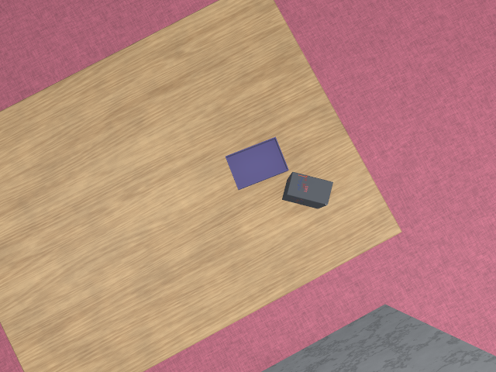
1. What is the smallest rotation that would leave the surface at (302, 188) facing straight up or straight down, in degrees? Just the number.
0
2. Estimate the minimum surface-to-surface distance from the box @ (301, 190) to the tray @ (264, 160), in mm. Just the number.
15
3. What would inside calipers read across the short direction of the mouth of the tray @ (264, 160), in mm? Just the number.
68
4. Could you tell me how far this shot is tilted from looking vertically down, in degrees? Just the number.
5
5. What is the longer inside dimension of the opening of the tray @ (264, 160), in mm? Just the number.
104
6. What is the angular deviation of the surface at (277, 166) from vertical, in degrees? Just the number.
90
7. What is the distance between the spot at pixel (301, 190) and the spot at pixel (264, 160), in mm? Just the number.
164
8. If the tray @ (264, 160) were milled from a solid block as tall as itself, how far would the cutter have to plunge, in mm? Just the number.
18
